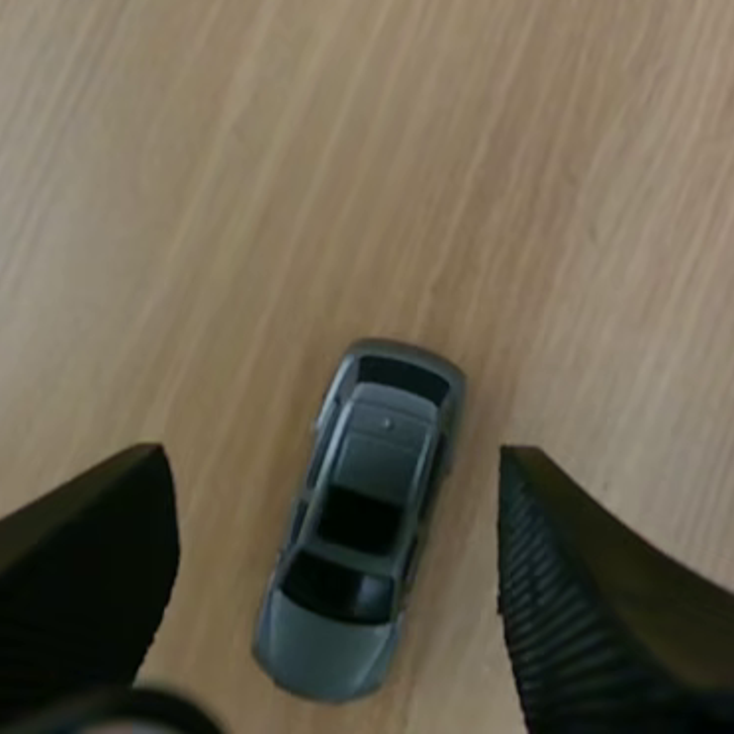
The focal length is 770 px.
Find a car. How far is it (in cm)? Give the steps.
Pixel: (331, 614)
Edges: (308, 696), (411, 347)
Size in pixels = √((411 - 308)² + (696 - 347)²) = 364 px
Real size ≈ 6.7 cm
Distance = focal length · real size / size in pixels = 770 · 6.7 / 364 = 14.2 cm
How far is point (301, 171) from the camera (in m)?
0.17
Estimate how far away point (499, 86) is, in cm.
17.1
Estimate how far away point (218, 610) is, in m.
0.15
